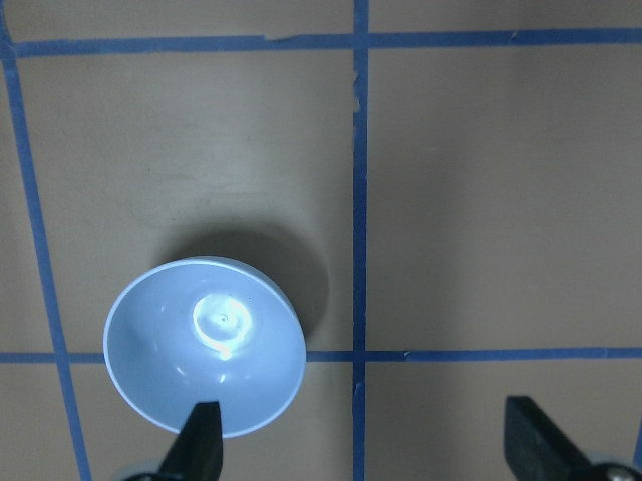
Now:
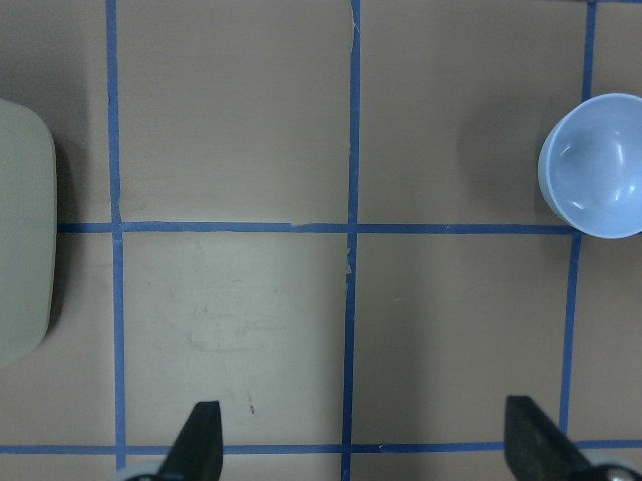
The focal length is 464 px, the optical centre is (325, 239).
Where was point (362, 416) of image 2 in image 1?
[381, 314]
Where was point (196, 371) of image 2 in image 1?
[145, 255]
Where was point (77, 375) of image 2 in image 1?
out of view
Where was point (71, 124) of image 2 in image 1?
out of view
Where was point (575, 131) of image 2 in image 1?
out of view
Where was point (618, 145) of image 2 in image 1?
out of view
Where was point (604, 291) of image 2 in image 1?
out of view
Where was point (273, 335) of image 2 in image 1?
[250, 202]
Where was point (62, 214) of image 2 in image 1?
out of view
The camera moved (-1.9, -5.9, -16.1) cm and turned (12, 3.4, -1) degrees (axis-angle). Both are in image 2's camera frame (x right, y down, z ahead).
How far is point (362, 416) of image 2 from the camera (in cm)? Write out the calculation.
In image 1: (381, 314)
Lens distortion: small
Corrected for the turn = (381, 314) rotated by (-12, -3.4, 1) degrees = (353, 419)
Parallax in x = 353 − 362 = -9 px, too small to triangulate
Depth by eye ≈ 50.4 cm
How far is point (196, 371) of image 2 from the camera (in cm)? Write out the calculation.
In image 1: (145, 255)
Lens distortion: small
Corrected for the turn = (145, 255) rotated by (-12, -3.4, 1) degrees = (105, 353)
Parallax in x = 105 − 196 = -91 px
Pixels from centre = 105 − 325 = -220 px
Depth = (focal length × move right − pixels from centre × move ahead) ÷ parallax = (464 × (-1.9) − (-220) × (-16.1)) ÷ (-91) = (-881.6 − 3542) ÷ (-91) = -4423.6 ÷ (-91) = 48.6 cm
